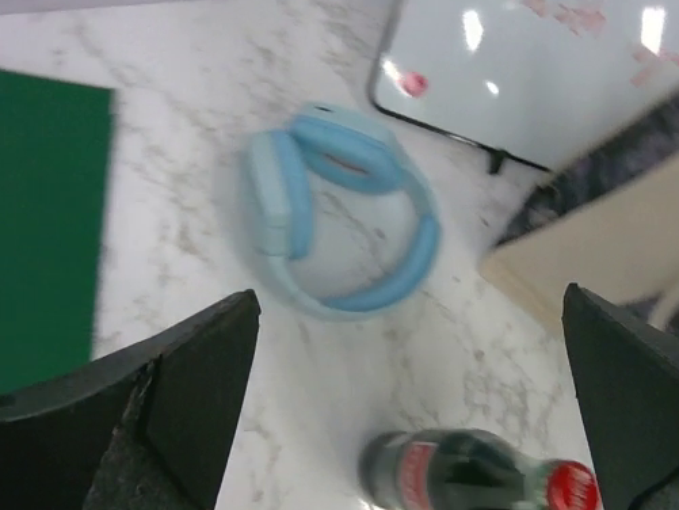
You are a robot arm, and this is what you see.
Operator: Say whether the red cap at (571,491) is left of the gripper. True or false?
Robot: False.
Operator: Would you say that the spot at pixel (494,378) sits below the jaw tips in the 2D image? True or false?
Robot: True.
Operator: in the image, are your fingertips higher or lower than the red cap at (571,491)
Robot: Higher.
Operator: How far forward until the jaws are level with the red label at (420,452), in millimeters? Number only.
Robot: 30
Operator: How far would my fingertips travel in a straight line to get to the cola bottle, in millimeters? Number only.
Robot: 196
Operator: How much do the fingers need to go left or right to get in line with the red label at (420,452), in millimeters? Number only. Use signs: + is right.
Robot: +6
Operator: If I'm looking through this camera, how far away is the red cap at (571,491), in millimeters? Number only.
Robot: 230
